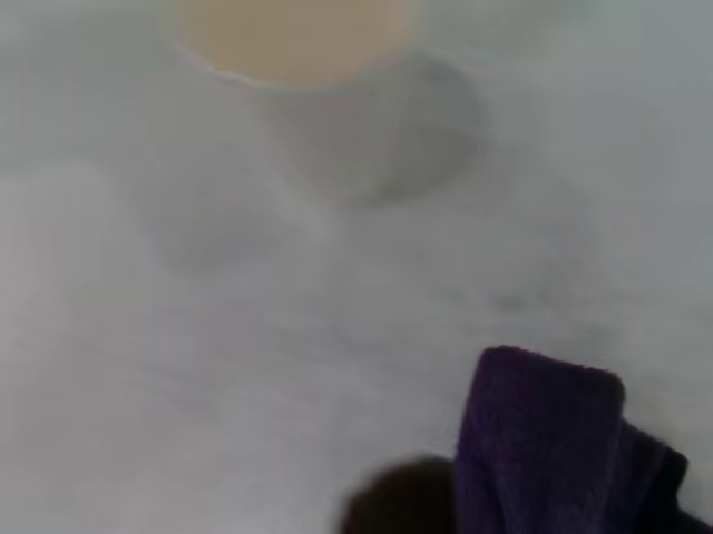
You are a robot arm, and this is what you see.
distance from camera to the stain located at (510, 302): 9.8 inches
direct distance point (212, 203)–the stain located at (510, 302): 4.9 inches
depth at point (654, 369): 9.2 inches
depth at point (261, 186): 10.8 inches
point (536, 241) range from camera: 10.2 inches
